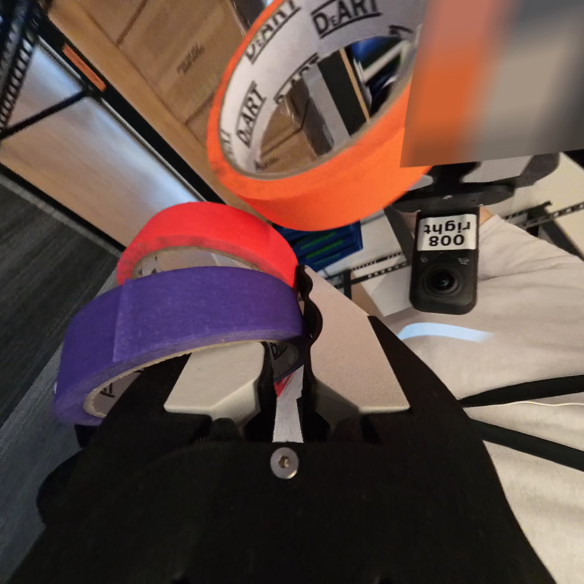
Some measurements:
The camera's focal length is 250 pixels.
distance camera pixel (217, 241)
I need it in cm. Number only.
10
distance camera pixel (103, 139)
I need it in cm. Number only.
117
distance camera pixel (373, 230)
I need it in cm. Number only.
166
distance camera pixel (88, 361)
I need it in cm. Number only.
7
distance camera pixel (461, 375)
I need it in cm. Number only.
27
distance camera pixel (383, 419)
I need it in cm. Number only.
6
